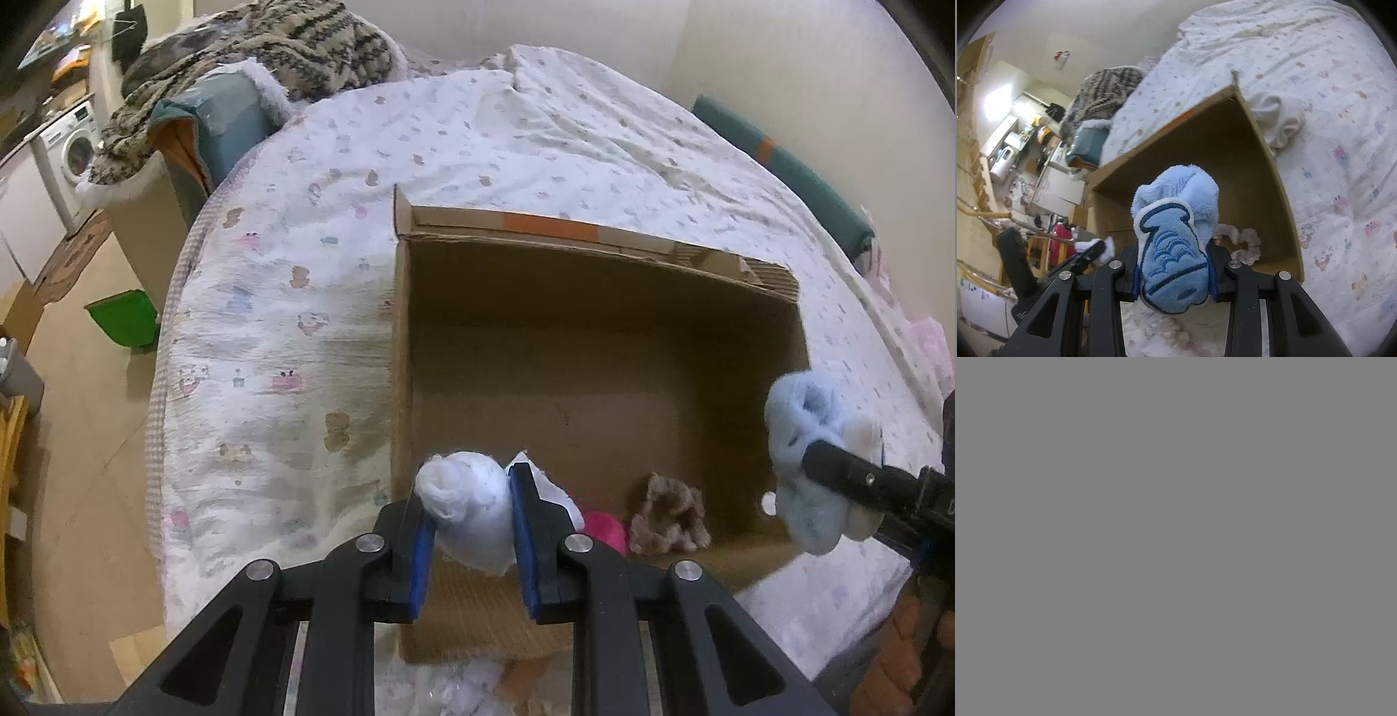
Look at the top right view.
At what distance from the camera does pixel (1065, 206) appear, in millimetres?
2232 millimetres.
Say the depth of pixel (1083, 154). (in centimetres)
55.5 centimetres.
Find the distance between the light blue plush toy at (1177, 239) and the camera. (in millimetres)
83 millimetres.
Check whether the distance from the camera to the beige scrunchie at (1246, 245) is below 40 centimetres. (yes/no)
Yes.
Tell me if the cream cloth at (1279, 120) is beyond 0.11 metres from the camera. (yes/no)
Yes.
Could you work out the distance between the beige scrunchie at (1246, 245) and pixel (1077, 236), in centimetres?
169.8 centimetres.
